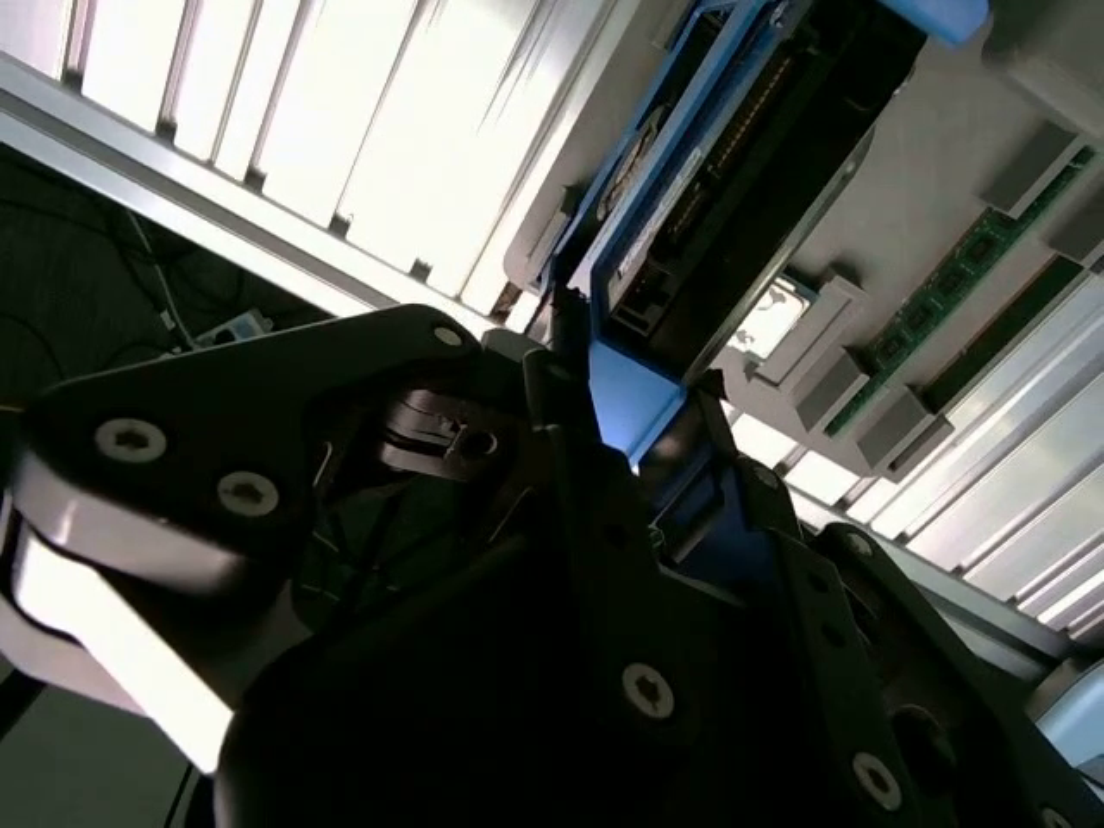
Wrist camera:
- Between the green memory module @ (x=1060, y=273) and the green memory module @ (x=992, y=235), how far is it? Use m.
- 0.038 metres
